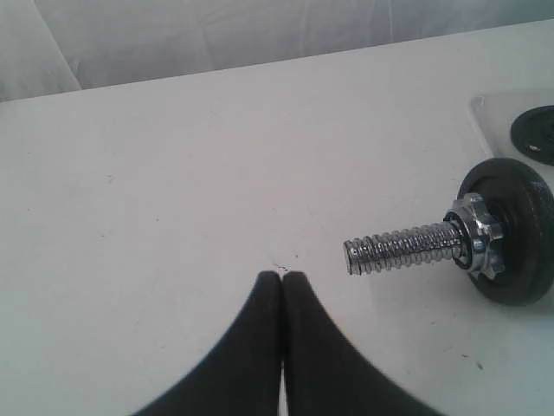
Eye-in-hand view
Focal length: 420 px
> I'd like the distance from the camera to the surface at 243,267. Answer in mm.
Somewhere near 345 millimetres.
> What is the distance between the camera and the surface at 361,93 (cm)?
The depth is 55.5 centimetres.
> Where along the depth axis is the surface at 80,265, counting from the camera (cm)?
Around 37.9 centimetres.
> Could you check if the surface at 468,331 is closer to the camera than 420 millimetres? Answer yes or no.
yes
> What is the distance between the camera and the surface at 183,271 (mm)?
The depth is 352 millimetres.
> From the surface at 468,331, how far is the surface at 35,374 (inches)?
It's about 11.6 inches.
